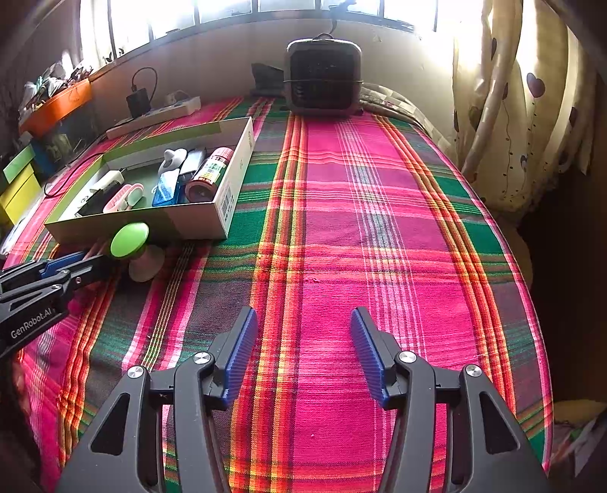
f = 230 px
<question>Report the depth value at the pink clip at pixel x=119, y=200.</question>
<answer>0.170 meters</answer>
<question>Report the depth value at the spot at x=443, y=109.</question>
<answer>0.419 meters</answer>
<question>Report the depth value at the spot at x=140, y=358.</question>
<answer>0.105 meters</answer>
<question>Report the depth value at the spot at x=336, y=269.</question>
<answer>0.145 meters</answer>
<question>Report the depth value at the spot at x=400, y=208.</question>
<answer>0.182 meters</answer>
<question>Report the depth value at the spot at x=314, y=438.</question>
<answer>0.085 meters</answer>
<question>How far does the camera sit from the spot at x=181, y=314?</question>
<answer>0.126 meters</answer>
